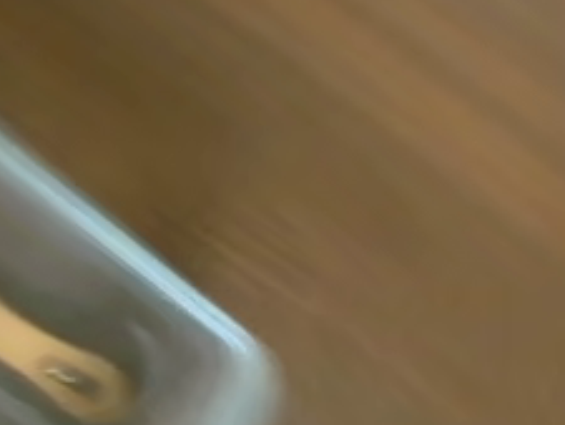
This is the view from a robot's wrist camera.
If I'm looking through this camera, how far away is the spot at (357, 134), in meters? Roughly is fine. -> Roughly 0.38 meters.
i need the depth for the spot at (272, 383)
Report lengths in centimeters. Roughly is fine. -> Roughly 36 centimeters.
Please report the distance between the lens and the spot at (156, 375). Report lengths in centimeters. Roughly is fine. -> Roughly 35 centimeters.
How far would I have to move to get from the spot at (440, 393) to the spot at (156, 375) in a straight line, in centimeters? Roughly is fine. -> Roughly 13 centimeters.
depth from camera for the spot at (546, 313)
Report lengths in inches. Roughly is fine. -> Roughly 15 inches.
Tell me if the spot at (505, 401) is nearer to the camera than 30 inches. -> Yes.
